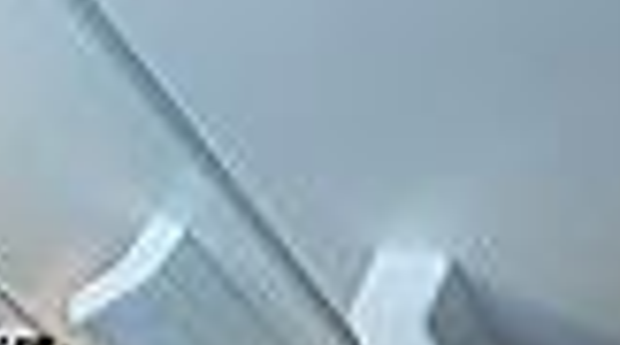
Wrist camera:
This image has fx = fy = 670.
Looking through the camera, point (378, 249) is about 11.9 cm away.
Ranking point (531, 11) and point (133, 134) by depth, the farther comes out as point (133, 134).
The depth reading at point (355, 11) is 8.1 cm.
